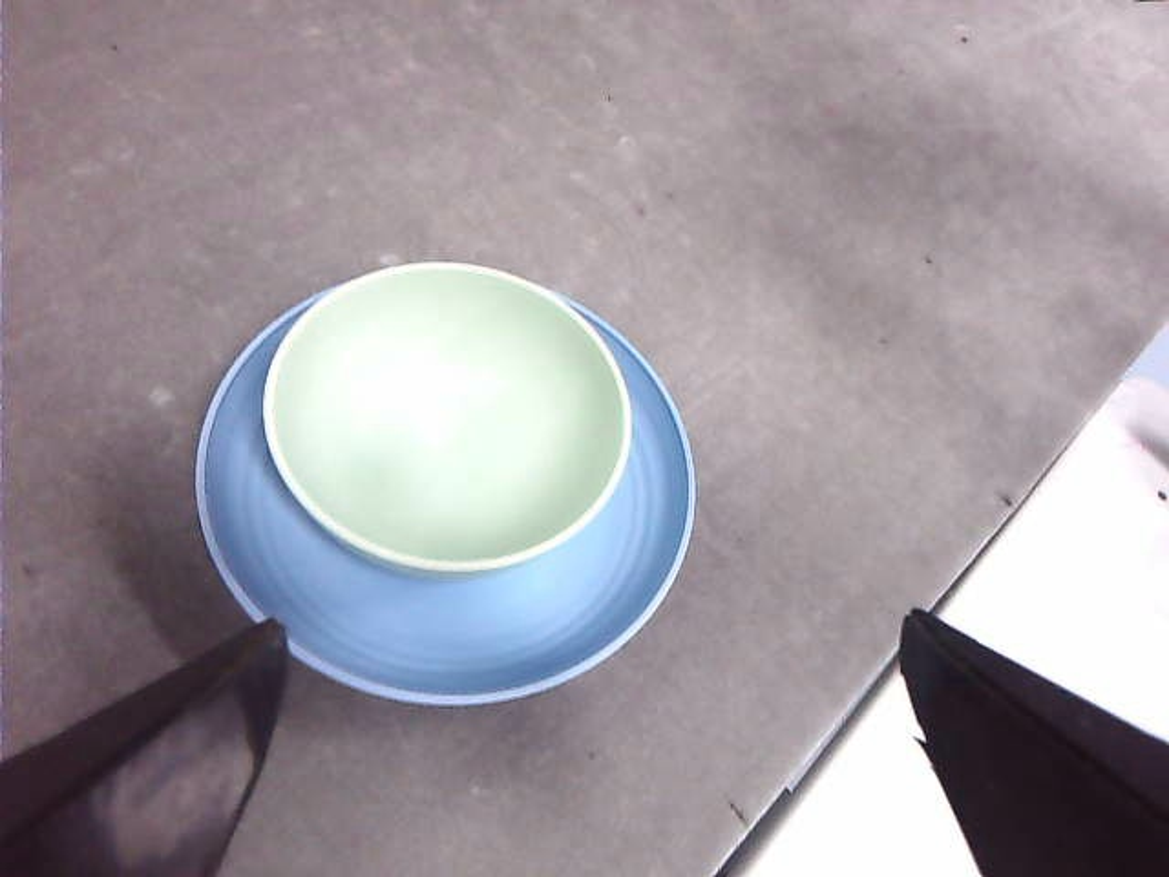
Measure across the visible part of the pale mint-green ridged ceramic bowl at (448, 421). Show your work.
Physical size ~ 14.3 cm
Opposite edges: (263, 417), (631, 417)
Apparent size = 631 - 263 = 368 px
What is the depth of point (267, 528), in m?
0.33
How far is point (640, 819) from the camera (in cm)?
31.2
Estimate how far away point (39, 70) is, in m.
0.43
